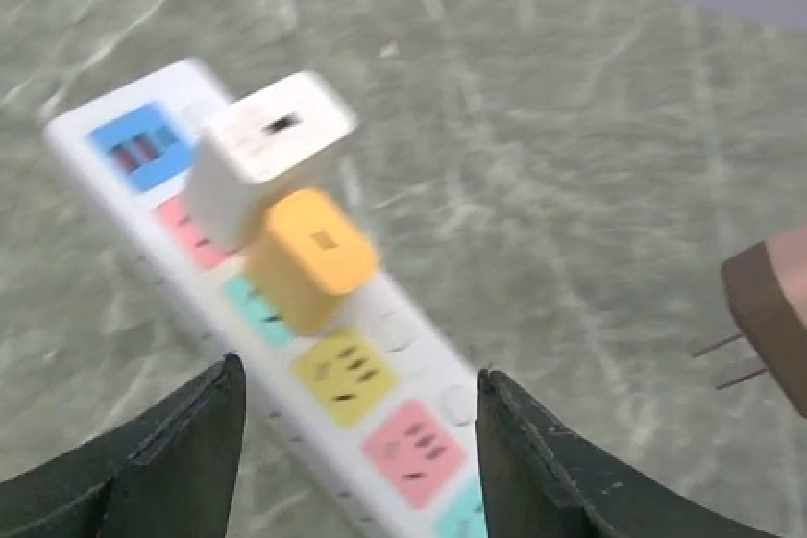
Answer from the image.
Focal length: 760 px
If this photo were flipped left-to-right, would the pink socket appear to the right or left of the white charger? left
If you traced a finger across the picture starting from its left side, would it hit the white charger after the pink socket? no
